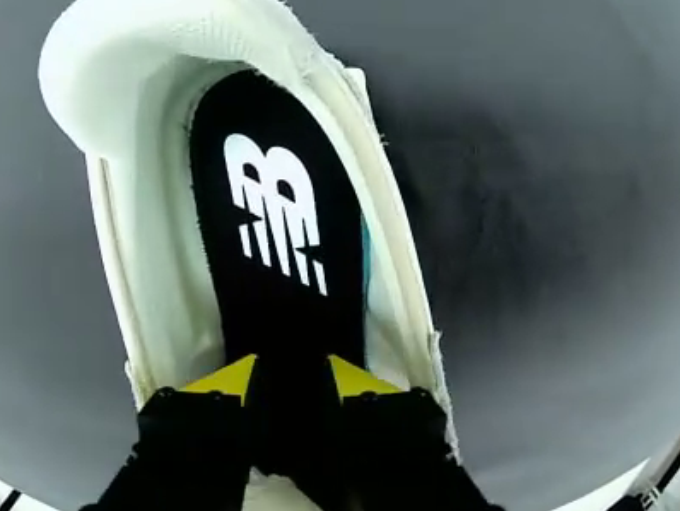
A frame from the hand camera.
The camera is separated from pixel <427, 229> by 166 millimetres.
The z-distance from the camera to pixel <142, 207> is 83 millimetres.
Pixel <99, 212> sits 75 millimetres from the camera.
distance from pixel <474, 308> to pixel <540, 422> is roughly 130 millimetres
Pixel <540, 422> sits 216 millimetres from the camera.
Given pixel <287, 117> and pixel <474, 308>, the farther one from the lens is pixel <474, 308>.
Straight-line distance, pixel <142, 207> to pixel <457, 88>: 140 millimetres.
